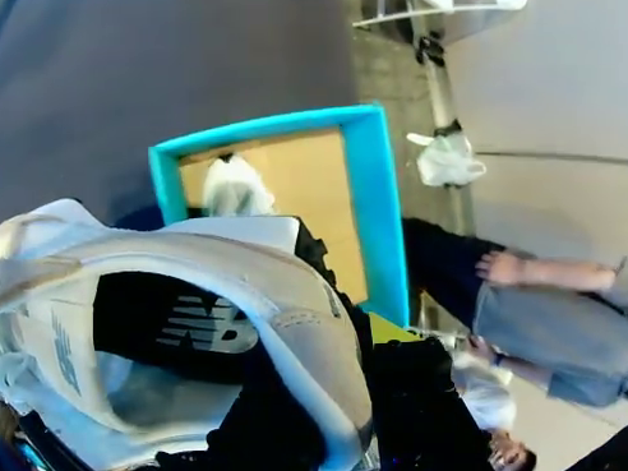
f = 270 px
Between the surface at (428, 112) and the surface at (235, 188), the one that comes first in depth is the surface at (235, 188).
The segment joining the surface at (428, 112) and the surface at (446, 294) has a length of 110.8 centimetres.
The z-distance from the camera to the surface at (230, 15) is 34.1 centimetres.
When the surface at (552, 193) and the surface at (532, 405) are compared by distance to the camera, the closer is the surface at (552, 193).
The direct distance between the surface at (532, 405) and the surface at (462, 263) works out to 153.0 centimetres.
The straight-line distance between the surface at (230, 15) and the surface at (552, 193) is 142.7 centimetres.
The distance from the camera to the surface at (446, 294) is 89.9 centimetres.
